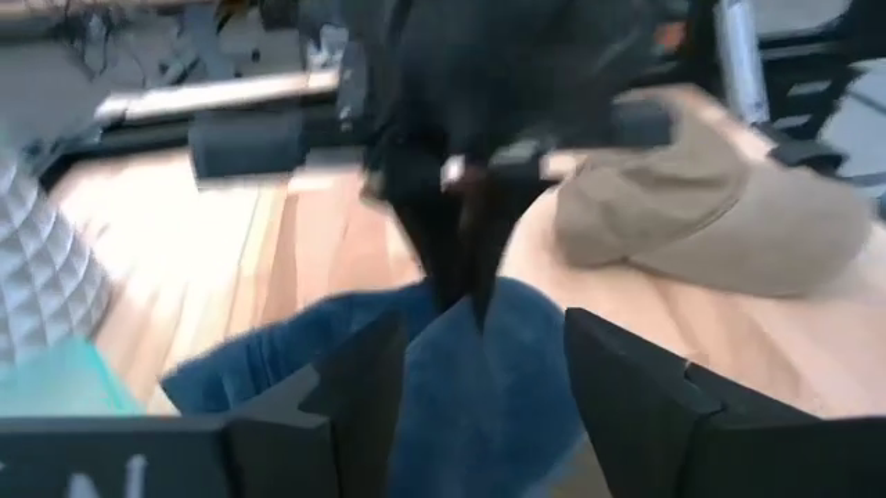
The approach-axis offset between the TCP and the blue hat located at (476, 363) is 0.06 m.
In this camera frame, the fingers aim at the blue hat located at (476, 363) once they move down.
